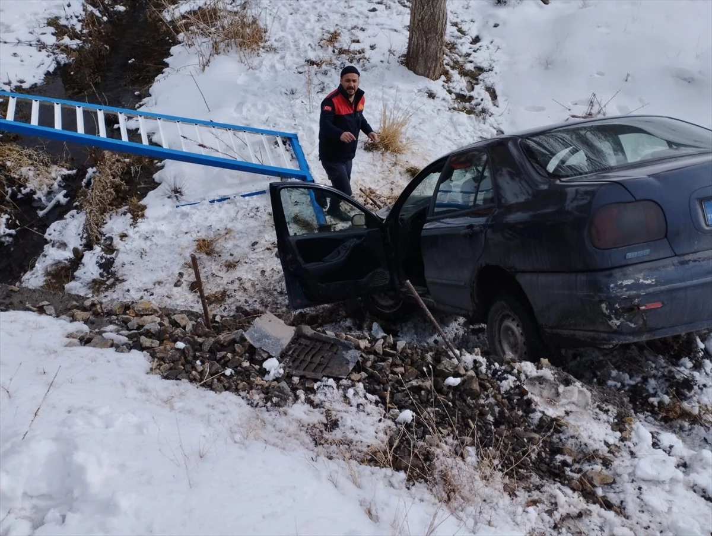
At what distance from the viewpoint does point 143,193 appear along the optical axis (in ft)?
23.2

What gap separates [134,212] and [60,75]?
4.50 m

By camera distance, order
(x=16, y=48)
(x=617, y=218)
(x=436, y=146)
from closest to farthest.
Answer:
(x=617, y=218) < (x=436, y=146) < (x=16, y=48)

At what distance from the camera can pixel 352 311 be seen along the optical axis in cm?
506

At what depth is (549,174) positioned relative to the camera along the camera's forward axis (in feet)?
9.99

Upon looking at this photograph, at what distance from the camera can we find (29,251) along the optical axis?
6.47 meters

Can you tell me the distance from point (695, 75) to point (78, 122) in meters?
8.26

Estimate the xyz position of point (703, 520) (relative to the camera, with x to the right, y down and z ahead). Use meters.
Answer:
(1.50, 1.09, 2.37)

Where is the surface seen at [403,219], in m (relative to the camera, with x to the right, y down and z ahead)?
(0.39, -0.40, 4.48)

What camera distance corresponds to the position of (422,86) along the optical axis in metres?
8.66

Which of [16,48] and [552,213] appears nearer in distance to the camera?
[552,213]

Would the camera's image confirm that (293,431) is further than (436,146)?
No

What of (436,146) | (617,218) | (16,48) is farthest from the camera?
(16,48)

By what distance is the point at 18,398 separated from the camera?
2.89 metres

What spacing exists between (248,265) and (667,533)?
4.58 metres

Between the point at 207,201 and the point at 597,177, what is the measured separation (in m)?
4.99

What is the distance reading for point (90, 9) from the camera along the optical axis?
10867mm

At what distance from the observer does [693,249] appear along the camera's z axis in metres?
2.65

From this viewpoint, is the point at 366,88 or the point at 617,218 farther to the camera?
the point at 366,88

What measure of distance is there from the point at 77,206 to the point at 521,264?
589cm

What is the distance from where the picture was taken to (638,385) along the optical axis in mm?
3297

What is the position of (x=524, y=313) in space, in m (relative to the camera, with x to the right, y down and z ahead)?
(0.99, 0.27, 3.23)

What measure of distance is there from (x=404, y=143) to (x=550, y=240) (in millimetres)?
5059
